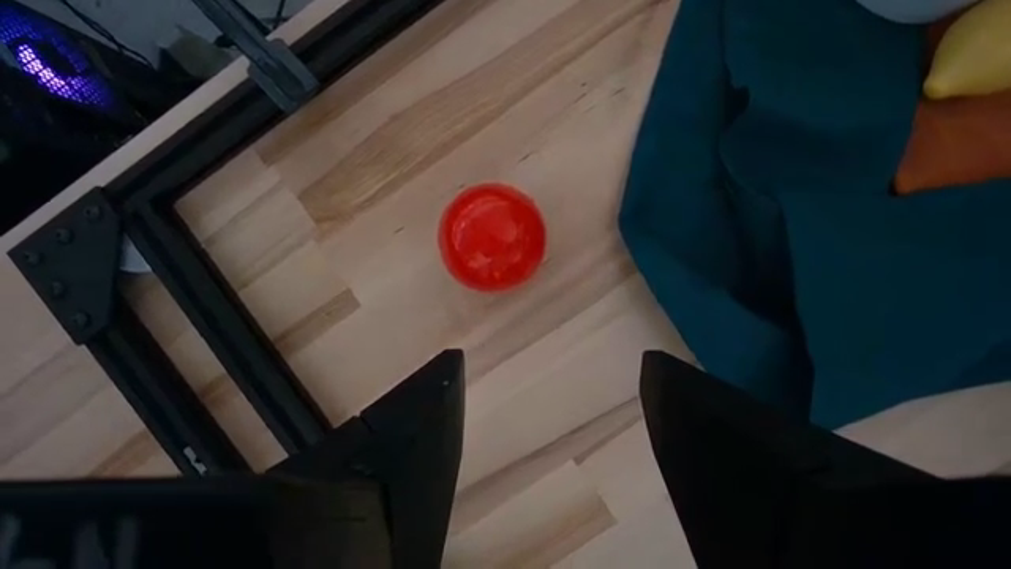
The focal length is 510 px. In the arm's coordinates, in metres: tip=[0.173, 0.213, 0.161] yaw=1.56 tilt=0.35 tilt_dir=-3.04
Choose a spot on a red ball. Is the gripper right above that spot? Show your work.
Red ball: at (493, 236)
Going straight down, the gripper lands at: (542, 324)
Error right in the image ≈ -0.024 m
Error up in the image ≈ 0.045 m
Image right, in the arm's axes = (cos(yaw), sin(yaw)) = (cos(1.56), sin(1.56)) = (0.011, 1.000)
Image up, in the arm's axes = (-sin(yaw), cos(yaw)) = (-1.000, 0.011)
Move = error right · image right + error up · image up = -0.024 · (0.011, 1.000) + 0.045 · (-1.000, 0.011) = (-0.045, -0.024) m
Target = tip + move = (0.173, 0.213) + (-0.045, -0.024) = (0.128, 0.189) m
Length of the move = √((-0.045)² + (-0.024)²) = 0.051 m
Lined up (within 0.02 m)? 0.051 ≥ 0.02, so no
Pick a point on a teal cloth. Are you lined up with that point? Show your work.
Teal cloth: at (830, 285)
Going straight down, the gripper lands at: (542, 324)
Error right in the image ≈ 0.133 m
Error up in the image ≈ 0.020 m
Image right, in the arm's axes = (cos(yaw), sin(yaw)) = (cos(1.56), sin(1.56)) = (0.011, 1.000)
Image up, in the arm's axes = (-sin(yaw), cos(yaw)) = (-1.000, 0.011)
Move = error right · image right + error up · image up = 0.133 · (0.011, 1.000) + 0.020 · (-1.000, 0.011) = (-0.019, 0.133) m
Target = tip + move = (0.173, 0.213) + (-0.019, 0.133) = (0.154, 0.346) m
Length of the move = √((-0.019)² + 0.133²) = 0.134 m
Lined up (within 0.02 m)? 0.134 ≥ 0.02, so no
